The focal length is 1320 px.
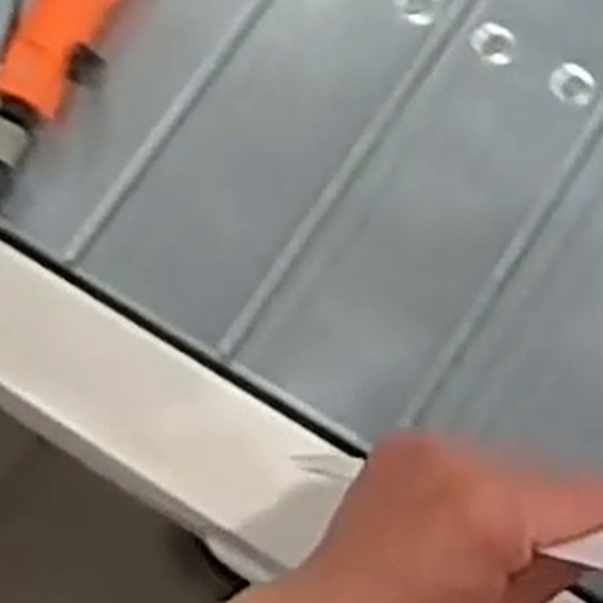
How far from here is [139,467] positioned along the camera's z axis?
672 mm

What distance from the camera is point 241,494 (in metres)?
0.657

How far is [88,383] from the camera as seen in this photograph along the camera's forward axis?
0.695 meters

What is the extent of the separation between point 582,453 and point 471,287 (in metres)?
0.104

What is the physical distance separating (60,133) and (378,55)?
0.179m

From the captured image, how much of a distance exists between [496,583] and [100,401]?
1.095 ft

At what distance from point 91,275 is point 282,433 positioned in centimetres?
13.7

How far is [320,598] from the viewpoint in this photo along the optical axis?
0.404 metres

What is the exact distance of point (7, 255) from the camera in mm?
713

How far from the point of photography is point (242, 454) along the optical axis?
0.667 metres

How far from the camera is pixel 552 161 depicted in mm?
703

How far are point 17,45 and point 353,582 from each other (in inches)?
16.32

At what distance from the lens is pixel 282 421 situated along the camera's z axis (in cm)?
67.3

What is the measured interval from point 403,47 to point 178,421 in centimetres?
23.8

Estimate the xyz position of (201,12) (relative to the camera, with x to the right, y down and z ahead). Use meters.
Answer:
(-0.056, -0.163, 0.746)

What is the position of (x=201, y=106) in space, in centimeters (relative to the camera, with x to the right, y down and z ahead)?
(-5.5, -10.8, 73.5)

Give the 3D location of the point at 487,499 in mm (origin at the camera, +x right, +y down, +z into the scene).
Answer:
(56, 59, 394)

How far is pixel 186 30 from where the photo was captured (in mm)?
744
